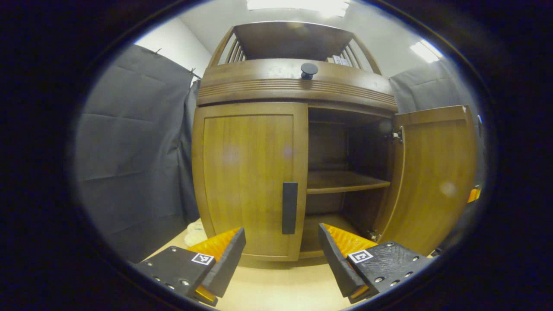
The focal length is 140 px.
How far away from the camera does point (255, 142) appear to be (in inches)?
10.63

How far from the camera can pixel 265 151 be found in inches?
10.75

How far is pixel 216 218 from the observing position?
0.923 feet

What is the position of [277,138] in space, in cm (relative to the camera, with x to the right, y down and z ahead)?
(0.2, -4.4, 27.2)

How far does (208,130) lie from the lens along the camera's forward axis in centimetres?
26.1

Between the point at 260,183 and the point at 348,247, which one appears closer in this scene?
the point at 348,247

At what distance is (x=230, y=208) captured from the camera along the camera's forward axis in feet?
0.922

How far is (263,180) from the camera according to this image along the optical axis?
279 millimetres

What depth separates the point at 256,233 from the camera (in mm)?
290

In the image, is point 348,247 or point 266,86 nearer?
point 348,247

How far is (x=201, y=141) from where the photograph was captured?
0.862 ft

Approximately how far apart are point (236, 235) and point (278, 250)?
0.281 meters

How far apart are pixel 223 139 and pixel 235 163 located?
0.061 metres

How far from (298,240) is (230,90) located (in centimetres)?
43.3

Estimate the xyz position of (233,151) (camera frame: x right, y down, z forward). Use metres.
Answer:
(-0.087, -0.014, 0.270)

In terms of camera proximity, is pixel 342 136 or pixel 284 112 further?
pixel 342 136

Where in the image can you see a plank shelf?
[345, 181]

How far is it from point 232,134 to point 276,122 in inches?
3.64
